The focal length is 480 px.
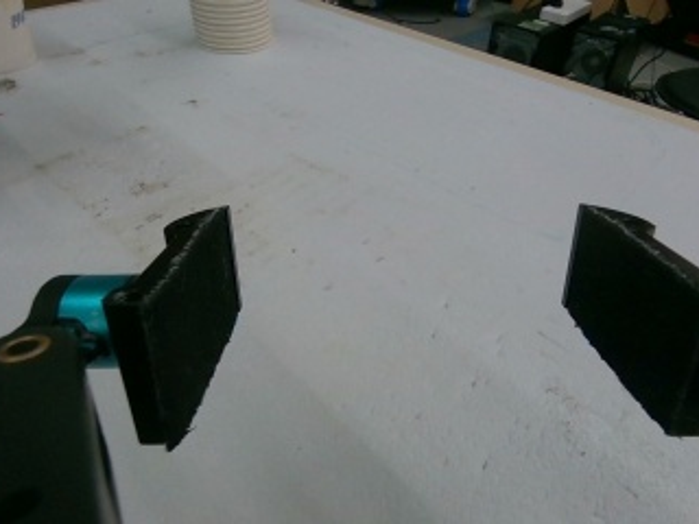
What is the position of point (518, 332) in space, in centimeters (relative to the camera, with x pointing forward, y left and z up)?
(20.7, -7.5, -3.1)

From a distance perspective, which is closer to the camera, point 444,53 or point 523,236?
point 523,236

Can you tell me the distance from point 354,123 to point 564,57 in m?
1.489

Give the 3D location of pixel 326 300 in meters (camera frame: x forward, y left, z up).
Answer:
(0.221, 0.010, -0.018)

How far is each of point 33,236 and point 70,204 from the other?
1.16 inches

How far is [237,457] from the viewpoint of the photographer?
0.167m

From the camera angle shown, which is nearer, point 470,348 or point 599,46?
point 470,348

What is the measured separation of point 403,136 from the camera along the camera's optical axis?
0.335m

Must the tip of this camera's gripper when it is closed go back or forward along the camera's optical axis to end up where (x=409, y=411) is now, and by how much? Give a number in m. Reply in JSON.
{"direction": "forward", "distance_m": 0.068}

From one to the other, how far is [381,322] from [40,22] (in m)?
0.511

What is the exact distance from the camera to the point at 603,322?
96mm

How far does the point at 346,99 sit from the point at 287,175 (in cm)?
11.6

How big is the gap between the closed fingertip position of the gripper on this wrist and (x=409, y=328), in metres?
0.101

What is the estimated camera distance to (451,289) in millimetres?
227

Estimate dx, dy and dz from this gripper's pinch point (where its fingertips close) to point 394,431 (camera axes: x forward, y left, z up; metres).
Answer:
(0.062, -0.004, -0.056)

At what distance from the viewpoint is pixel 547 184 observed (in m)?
0.293

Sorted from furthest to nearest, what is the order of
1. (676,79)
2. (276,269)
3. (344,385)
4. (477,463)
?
(676,79) > (276,269) > (344,385) > (477,463)

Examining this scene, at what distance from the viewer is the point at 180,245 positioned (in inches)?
3.49

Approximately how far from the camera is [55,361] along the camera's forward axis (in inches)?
2.56

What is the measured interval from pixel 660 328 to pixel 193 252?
0.084 meters

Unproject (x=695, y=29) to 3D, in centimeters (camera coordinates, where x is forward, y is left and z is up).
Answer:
(216.8, -163.2, 109.8)

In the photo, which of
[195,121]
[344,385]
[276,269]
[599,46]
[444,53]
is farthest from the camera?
[599,46]

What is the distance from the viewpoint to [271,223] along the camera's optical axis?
0.856ft

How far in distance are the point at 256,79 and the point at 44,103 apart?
0.160 metres

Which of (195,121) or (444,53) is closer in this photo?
(195,121)

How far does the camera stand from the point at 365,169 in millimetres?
302

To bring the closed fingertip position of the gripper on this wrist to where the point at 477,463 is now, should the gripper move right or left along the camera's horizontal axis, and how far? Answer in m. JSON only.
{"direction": "right", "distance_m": 0.033}
